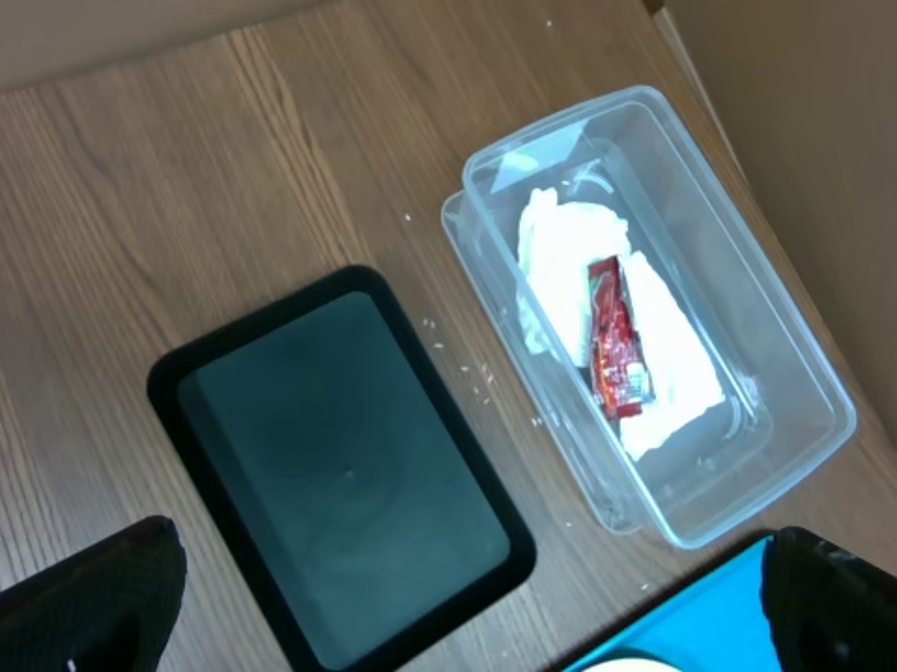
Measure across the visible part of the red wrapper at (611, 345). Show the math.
True span ≈ 12.8 cm
Edges: (590, 267), (630, 415)
Apparent span = √((630 - 590)² + (415 - 267)²) = 153 px
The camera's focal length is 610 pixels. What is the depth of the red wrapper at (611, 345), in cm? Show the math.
Distance = focal length × true span / apparent span = 610 × 12.8 / 153 = 51.0 cm
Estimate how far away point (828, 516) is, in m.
0.55
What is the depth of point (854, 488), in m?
0.56
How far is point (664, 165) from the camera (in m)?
0.51
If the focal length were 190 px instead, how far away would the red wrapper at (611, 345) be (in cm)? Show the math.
Distance = focal length × true span / apparent span = 190 × 12.8 / 153 = 15.9 cm
